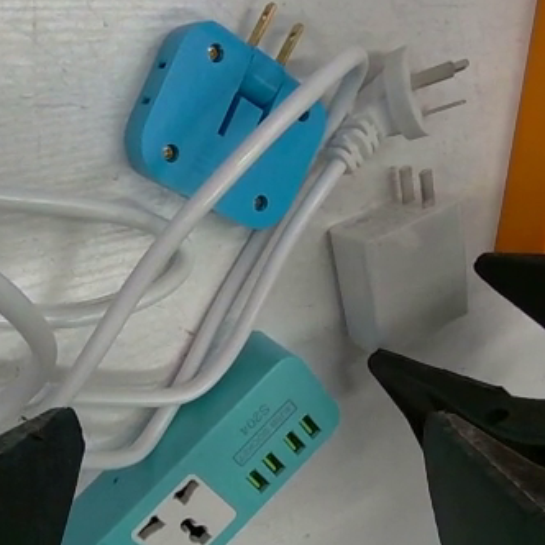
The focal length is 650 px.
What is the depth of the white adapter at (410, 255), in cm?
29.7
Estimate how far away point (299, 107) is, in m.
0.20
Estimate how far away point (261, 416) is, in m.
0.26
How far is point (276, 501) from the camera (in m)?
0.32
